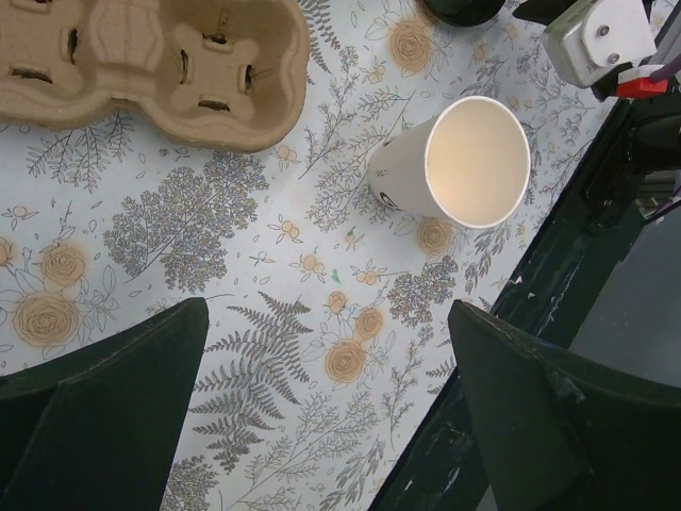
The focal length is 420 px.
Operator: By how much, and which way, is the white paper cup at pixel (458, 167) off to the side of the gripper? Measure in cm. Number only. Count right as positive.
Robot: +10.3
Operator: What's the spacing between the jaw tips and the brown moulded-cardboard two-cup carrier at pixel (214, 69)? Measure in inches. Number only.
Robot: 8.7
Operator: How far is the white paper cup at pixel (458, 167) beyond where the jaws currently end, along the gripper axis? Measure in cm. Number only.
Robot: 19.4
